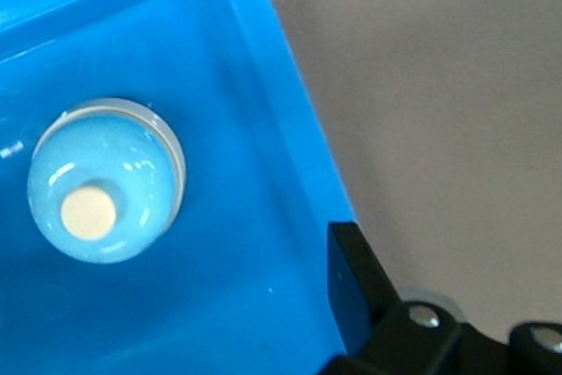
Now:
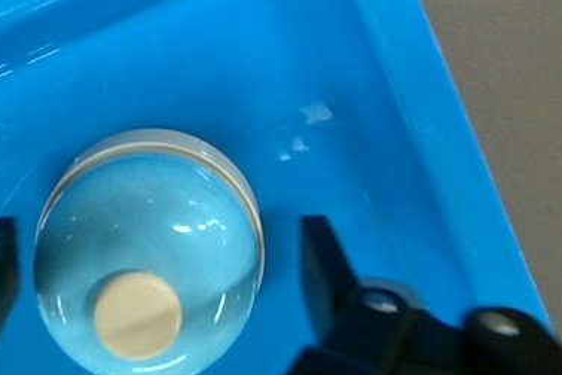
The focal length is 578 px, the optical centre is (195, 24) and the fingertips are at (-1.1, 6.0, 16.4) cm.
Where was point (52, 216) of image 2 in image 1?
[42, 152]
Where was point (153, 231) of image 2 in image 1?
[104, 164]
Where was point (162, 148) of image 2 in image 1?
[117, 111]
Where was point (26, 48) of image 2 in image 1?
[27, 40]
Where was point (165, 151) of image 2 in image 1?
[118, 113]
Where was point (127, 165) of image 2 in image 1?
[92, 122]
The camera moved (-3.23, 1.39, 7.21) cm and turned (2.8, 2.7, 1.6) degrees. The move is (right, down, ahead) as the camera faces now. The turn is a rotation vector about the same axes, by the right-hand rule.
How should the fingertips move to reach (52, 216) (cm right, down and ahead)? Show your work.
In image 1: (42, 152)
Lens distortion: small
Without the rotation = (42, 152) rotated by (-2.8, -2.7, -1.6) degrees = (15, 189)
Disparity in x = 15 - 52 = -37 px
Pixels from centre = 15 - 195 = -180 px
Depth = (focal length * move right - pixels from centre * move ahead) / disparity = (578 * (-3.23) - (-180) * 7.21) / (-37) = (-1866.94 - (-1297.8)) / (-37) = -569.14 / (-37) = 15.4 cm
Right of the camera = (x - centre x) * depth / focal length = (52 - 195) * 15.4 / 578 = -3.8 cm
Down from the camera = (y - centre y) * depth / focal length = (216 - 24) * 15.4 / 578 = 5.1 cm
From the fingertips = (right, down, depth) - fingertips = (-3.8, 5.1, 15.4) - (-1.1, 6.0, 16.4) = (-2.7, -0.9, -1.0) cm
Would closing now pinch that exact spot? maybe
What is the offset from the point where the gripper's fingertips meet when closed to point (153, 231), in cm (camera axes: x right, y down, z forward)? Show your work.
In image 1: (104, 164)
Lens distortion: small
Without the rotation = (104, 164) rotated by (-2.8, -2.7, -1.6) degrees = (79, 199)
Disparity in x = 79 - 153 = -74 px
Pixels from centre = 79 - 195 = -116 px
Depth = (focal length * move right - pixels from centre * move ahead) / disparity = (578 * (-3.23) - (-116) * 7.21) / (-74) = (-1866.94 - (-836.36)) / (-74) = -1030.58 / (-74) = 13.9 cm
Right of the camera = (x - centre x) * depth / focal length = (153 - 195) * 13.9 / 578 = -1.0 cm
Down from the camera = (y - centre y) * depth / focal length = (231 - 24) * 13.9 / 578 = 5.0 cm
From the fingertips = (right, down, depth) - fingertips = (-1.0, 5.0, 13.9) - (-1.1, 6.0, 16.4) = (0.1, -1.0, -2.5) cm
Would closing now pinch that exact spot? maybe
